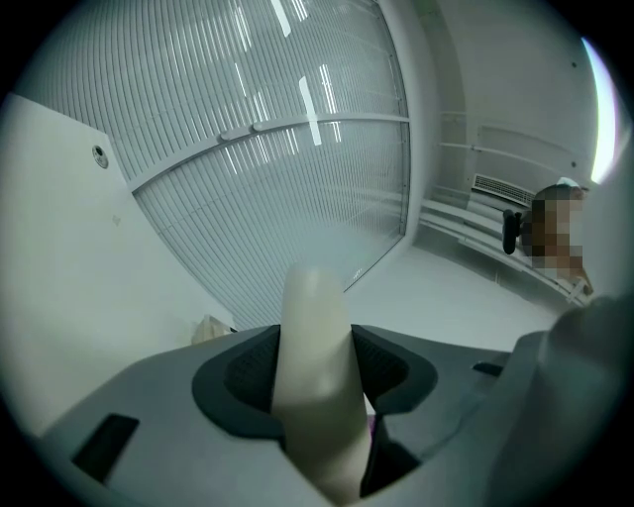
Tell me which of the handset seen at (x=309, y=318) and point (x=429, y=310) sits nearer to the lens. The handset seen at (x=309, y=318).
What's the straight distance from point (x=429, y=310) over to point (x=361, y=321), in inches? 23.3 inches.
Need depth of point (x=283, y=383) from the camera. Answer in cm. 6.9 centimetres.
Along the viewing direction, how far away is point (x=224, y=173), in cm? 42.5 centimetres.
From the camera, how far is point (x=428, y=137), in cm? 104.6 centimetres.
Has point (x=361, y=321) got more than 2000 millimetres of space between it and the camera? Nope.
